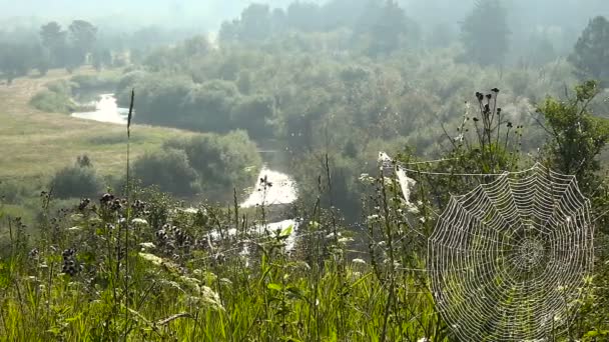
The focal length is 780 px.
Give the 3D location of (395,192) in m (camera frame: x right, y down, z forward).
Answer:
(0.43, 0.10, 3.72)

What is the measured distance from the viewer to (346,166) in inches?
2394

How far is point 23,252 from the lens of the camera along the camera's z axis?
217 inches

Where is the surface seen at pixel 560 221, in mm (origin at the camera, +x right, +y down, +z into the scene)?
(1463, 289, 4441)

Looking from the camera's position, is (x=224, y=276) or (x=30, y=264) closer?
(x=224, y=276)

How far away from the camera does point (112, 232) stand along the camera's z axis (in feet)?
12.4

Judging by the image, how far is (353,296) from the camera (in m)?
4.10

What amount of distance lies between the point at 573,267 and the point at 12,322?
2749mm

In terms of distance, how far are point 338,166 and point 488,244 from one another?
5684cm

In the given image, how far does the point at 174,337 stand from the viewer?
314 cm

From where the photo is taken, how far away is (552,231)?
14.1 ft

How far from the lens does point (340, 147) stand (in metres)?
71.2

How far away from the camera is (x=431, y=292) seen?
3312 millimetres

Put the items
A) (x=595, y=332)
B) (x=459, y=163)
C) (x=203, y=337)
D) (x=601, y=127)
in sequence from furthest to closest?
(x=601, y=127)
(x=459, y=163)
(x=203, y=337)
(x=595, y=332)

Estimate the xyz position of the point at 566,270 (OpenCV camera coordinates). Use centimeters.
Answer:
(126, 48, 373)

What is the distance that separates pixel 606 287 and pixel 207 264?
7.81 feet

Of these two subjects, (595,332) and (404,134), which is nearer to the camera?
(595,332)

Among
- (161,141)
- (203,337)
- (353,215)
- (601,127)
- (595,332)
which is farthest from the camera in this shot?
(161,141)

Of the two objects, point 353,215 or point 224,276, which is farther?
point 353,215

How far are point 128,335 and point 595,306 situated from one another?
196 centimetres

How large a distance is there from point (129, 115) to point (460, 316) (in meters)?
1.79

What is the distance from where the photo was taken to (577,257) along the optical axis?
11.9 feet

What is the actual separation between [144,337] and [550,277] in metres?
2.11
